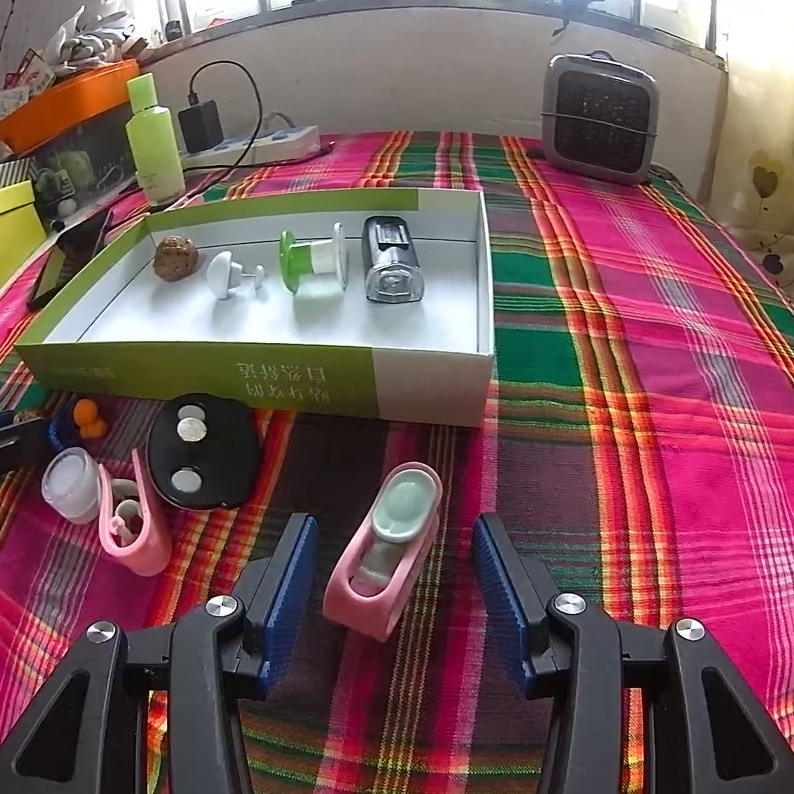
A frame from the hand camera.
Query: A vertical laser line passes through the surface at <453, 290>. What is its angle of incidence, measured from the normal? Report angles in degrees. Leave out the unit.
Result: 1
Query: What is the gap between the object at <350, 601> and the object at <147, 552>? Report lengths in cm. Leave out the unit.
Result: 5.9
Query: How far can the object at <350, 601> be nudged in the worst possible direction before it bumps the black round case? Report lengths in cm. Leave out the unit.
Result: 4.7
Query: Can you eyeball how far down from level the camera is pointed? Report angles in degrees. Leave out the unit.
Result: 48
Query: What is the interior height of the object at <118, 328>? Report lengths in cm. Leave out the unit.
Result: 3.6
